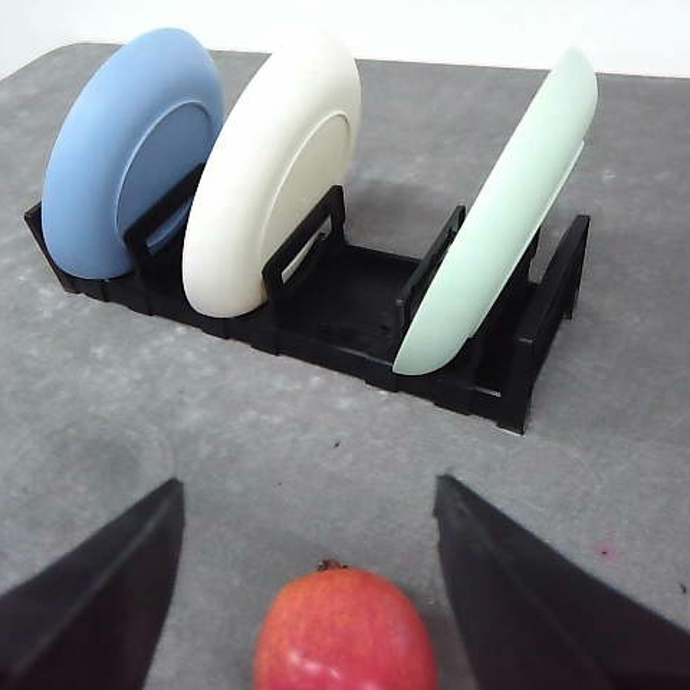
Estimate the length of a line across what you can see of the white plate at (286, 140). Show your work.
Actual span ~ 17.8 cm
Opposite edges: (202, 313), (338, 41)
Apparent span = sqrt((338 - 202)**2 + (313 - 41)**2) = 304 px
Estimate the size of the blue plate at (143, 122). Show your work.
Actual span ~ 17.5 cm
Opposite edges: (53, 257), (199, 43)
Apparent span = sqrt((199 - 53)**2 + (257 - 43)**2) = 259 px
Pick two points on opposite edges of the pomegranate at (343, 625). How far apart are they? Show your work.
Actual span ~ 6.7 cm
Opposite edges: (263, 625), (423, 625)
Apparent span = 423 - 263 = 160 px
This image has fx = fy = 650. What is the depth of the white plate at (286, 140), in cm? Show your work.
Distance from the camera = focal length * actual span / apparent span = 650 * 17.8 / 304 = 38.1 cm
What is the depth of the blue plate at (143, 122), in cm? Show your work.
Distance from the camera = focal length * actual span / apparent span = 650 * 17.5 / 259 = 43.9 cm
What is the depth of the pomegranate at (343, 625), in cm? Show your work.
Distance from the camera = focal length * actual span / apparent span = 650 * 6.7 / 160 = 27.2 cm
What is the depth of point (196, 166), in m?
0.507
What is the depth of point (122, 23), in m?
0.908
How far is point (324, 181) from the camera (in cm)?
44.2
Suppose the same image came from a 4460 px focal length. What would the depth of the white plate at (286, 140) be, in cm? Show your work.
Distance from the camera = focal length * actual span / apparent span = 4460 * 17.8 / 304 = 261.1 cm
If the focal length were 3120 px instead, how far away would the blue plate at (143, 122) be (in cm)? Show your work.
Distance from the camera = focal length * actual span / apparent span = 3120 * 17.5 / 259 = 210.8 cm
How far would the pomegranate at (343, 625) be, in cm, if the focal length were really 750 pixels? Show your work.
Distance from the camera = focal length * actual span / apparent span = 750 * 6.7 / 160 = 31.4 cm
